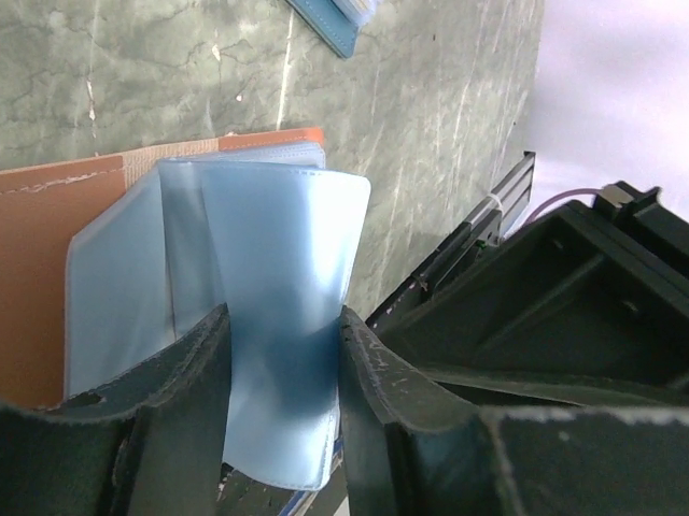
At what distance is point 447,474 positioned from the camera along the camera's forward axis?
0.046m

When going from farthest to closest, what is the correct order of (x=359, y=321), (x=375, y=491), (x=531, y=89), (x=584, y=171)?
(x=584, y=171) → (x=531, y=89) → (x=359, y=321) → (x=375, y=491)

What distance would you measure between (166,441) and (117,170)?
0.278 feet

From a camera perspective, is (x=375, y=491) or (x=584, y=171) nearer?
(x=375, y=491)

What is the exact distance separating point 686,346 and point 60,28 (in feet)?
0.604

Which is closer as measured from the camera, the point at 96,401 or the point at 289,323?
the point at 96,401

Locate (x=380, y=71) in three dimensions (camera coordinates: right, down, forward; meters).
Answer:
(0.018, -0.097, 0.244)

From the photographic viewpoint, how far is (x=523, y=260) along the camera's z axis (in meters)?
0.165

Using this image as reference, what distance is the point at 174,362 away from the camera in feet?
0.304

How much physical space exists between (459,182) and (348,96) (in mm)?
204

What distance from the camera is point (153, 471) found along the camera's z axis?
64 millimetres

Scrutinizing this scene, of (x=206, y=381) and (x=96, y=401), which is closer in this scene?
(x=96, y=401)

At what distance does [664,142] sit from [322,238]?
0.609 m

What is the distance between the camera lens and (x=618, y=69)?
573 millimetres

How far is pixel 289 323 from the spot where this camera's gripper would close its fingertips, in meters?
0.019

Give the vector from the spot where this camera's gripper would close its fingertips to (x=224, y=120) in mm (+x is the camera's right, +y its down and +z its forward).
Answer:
(-23, -66, 9)

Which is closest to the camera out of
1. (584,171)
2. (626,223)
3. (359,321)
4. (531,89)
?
(359,321)

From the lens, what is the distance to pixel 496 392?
15.1 centimetres

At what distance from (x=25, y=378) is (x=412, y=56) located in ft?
0.822

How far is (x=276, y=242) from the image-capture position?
125 millimetres

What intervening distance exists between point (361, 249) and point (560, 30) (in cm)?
48.7

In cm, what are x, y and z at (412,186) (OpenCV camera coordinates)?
(4.5, -4.7, 31.4)

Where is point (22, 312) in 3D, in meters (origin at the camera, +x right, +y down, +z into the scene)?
(-0.081, 0.014, 0.110)

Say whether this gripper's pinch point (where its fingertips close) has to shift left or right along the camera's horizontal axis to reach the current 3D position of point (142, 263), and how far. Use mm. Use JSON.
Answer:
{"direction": "left", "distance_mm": 39}

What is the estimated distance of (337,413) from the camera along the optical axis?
142 millimetres

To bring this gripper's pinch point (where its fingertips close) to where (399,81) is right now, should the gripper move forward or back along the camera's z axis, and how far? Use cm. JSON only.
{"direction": "forward", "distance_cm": 11.8}

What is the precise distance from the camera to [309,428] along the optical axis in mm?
136
